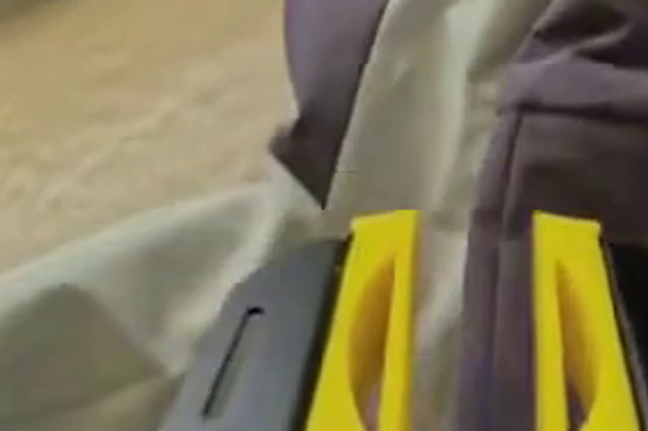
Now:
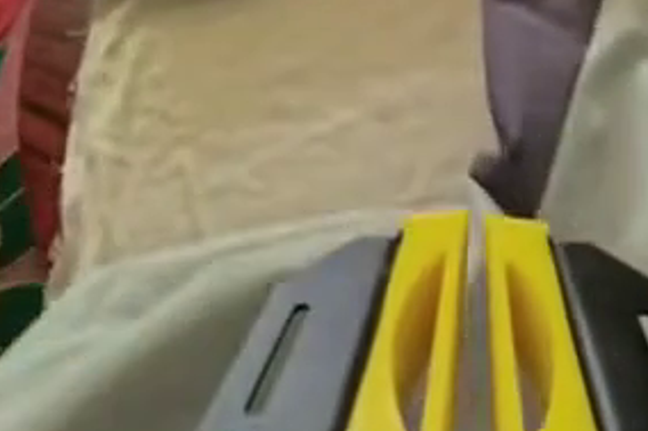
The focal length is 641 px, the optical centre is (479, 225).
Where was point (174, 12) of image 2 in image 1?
[5, 26]
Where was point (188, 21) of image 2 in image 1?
[19, 34]
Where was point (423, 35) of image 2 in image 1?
[237, 7]
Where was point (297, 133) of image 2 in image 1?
[121, 132]
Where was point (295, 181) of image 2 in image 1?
[122, 182]
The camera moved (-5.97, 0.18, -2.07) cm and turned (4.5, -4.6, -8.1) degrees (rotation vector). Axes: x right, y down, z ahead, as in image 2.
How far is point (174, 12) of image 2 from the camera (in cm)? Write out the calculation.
Match in image 1: (5, 26)
Lens distortion: too large to triangulate
Depth: about 42.4 cm
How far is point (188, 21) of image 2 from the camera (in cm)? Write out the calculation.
Match in image 1: (19, 34)
Lens distortion: too large to triangulate
Depth: about 41.7 cm
